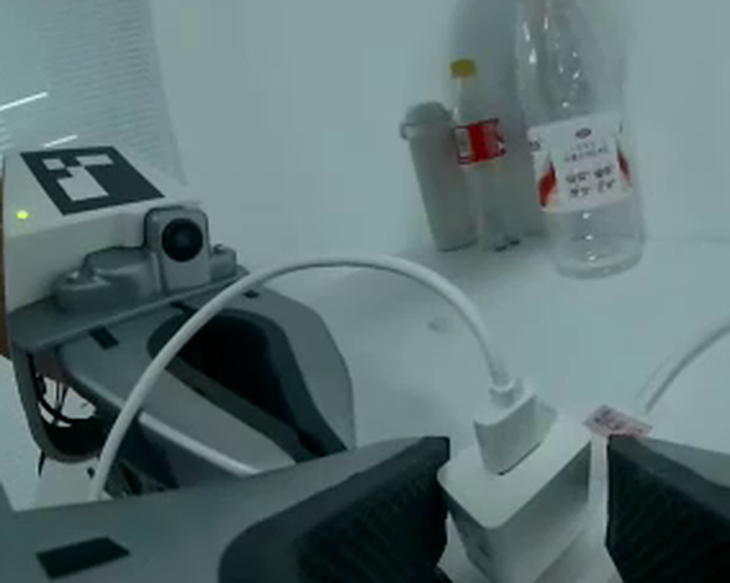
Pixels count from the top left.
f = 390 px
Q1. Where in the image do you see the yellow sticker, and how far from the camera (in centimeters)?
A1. no yellow sticker in view

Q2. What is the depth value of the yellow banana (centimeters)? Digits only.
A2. can't see any yellow banana

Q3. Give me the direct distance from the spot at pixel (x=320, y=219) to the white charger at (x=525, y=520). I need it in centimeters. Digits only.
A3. 85.7

